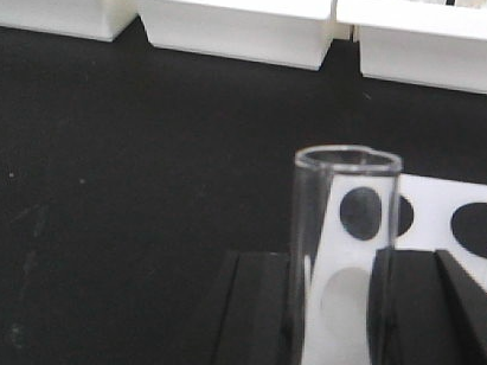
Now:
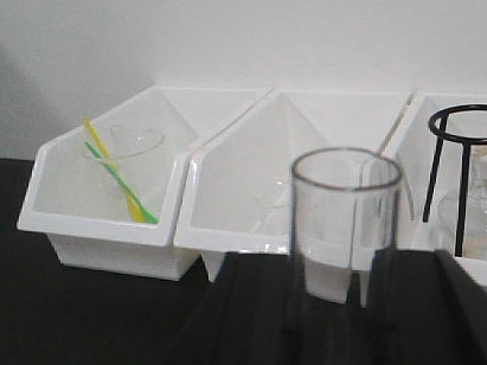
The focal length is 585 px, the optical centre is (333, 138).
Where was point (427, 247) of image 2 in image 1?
[407, 10]
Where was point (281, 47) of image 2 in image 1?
out of view
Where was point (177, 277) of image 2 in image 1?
[108, 37]
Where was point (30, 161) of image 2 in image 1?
out of view
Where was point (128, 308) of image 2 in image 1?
[49, 68]
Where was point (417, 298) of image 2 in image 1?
on the gripper
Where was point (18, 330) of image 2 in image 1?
out of view
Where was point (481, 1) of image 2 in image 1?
out of view
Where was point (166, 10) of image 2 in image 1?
out of view
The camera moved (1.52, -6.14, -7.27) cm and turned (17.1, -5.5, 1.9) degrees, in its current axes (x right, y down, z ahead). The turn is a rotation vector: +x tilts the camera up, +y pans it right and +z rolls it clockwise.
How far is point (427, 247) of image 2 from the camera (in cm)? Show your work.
In image 1: (407, 10)
Lens distortion: small
With the camera's turn undone = (407, 10) rotated by (-17.1, 5.5, -1.9) degrees = (462, 183)
Parallax in y = 183 - 247 = -64 px
Pixels from centre = 183 - 138 = 45 px
Depth = (focal length × move down - pixels from centre × move ahead) / parallax = (585 × (-6.14) - 45 × (-7.27)) / (-64) = (-3591.9 - (-327.15)) / (-64) = -3264.75 / (-64) = 51.0 cm
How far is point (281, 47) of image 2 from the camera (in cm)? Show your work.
In image 1: out of view, so can't triangulate
Estimated depth ≈ 63.2 cm
